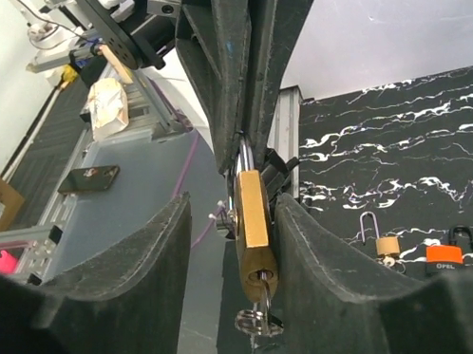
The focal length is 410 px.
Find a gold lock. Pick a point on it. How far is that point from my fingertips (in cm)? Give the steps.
Where the fingertips would meet: at (232, 201), depth ≈ 14.9 cm
Gold lock: at (255, 253), depth ≈ 12.4 cm
Forward = object depth - fingertip depth = 12.4 - 14.9 = -2.5 cm
Right of the fingertips ≈ 0.7 cm
Down from the fingertips ≈ 1.3 cm
Straight-line distance = √(forward² + right² + down²) = √((-2.5)² + 0.7² + 1.3²) = 2.9 cm
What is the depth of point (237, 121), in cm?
16.5
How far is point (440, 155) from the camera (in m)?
0.652
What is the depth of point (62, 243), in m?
0.834
